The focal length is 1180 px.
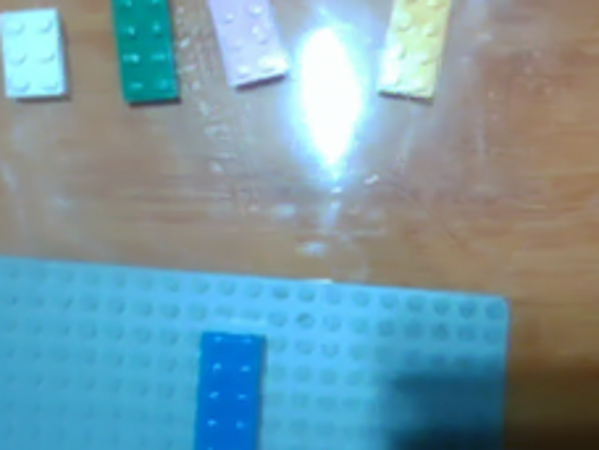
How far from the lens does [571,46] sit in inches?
13.73

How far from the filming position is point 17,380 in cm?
35.3

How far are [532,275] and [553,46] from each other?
6.7 centimetres

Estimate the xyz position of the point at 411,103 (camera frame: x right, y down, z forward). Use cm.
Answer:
(3.3, -3.5, 35.1)

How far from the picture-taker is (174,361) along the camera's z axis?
351 millimetres

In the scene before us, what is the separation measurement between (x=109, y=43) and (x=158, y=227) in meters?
0.06

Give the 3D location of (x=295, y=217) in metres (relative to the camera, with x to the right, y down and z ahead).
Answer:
(-0.001, -0.002, 0.352)

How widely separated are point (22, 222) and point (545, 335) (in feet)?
0.52

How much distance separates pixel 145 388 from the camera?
0.35 metres

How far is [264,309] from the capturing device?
35.0 cm

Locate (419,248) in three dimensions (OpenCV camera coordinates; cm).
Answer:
(3.5, 0.7, 35.0)

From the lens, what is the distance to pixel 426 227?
13.78 inches

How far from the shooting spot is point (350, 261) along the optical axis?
0.35 m

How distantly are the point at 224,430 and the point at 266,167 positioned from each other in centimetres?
7.9

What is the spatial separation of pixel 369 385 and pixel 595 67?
11.4 cm

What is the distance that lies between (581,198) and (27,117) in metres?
0.17

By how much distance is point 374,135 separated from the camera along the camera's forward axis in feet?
1.15

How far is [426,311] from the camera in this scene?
348mm
